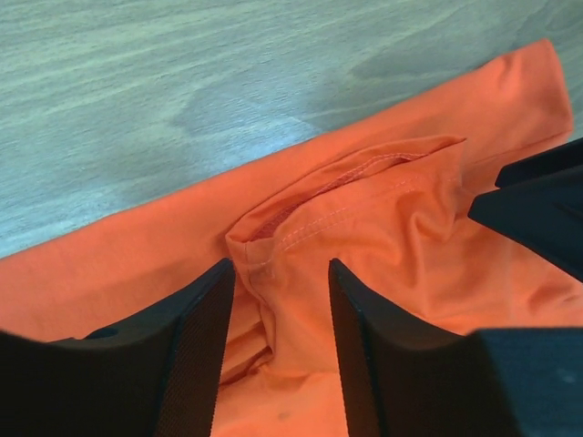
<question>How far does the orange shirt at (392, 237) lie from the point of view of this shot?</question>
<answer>Relative to the camera, the orange shirt at (392, 237) sits at a depth of 20.2 cm.</answer>
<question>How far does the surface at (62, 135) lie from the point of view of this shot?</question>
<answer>Relative to the camera, the surface at (62, 135) sits at a depth of 15.9 cm.</answer>
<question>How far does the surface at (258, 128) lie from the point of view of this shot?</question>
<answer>Relative to the camera, the surface at (258, 128) sits at a depth of 19.0 cm.</answer>
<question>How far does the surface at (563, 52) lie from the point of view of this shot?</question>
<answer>Relative to the camera, the surface at (563, 52) sits at a depth of 26.8 cm.</answer>
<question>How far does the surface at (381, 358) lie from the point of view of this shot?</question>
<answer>Relative to the camera, the surface at (381, 358) sits at a depth of 6.2 cm.</answer>
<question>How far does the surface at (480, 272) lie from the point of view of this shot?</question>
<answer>Relative to the camera, the surface at (480, 272) sits at a depth of 21.5 cm.</answer>
